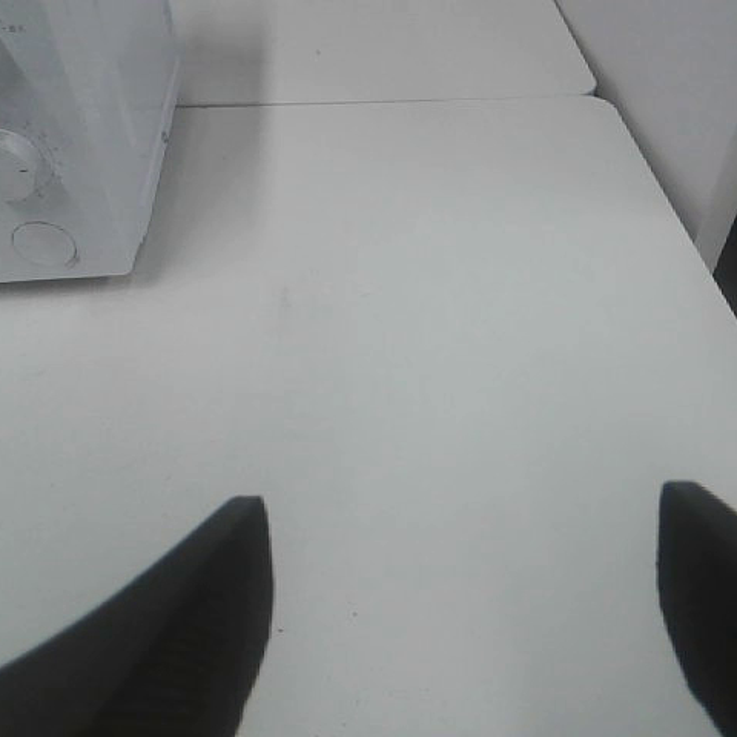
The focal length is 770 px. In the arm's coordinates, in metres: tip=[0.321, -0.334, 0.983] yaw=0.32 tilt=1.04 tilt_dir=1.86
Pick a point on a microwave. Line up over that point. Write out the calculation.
Microwave: at (72, 138)
Spot straight below the gripper: below the image
Error right in the image ≈ -0.204 m
Error up in the image ≈ 0.317 m
Image right, in the arm's axes = (cos(yaw), sin(yaw)) = (cos(0.32), sin(0.32)) = (0.949, 0.315)
Image up, in the arm's axes = (-sin(yaw), cos(yaw)) = (-0.315, 0.949)
Move = error right × image right + error up × image up = -0.204 × (0.949, 0.315) + 0.317 × (-0.315, 0.949) = (-0.293, 0.237) m
Goal = tip + move = (0.321, -0.334) + (-0.293, 0.237) = (0.028, -0.097) m
Length of the move = √((-0.293)² + 0.237²) = 0.377 m
Lined up before moving (within 0.02 m)? 0.377 ≥ 0.02, so no
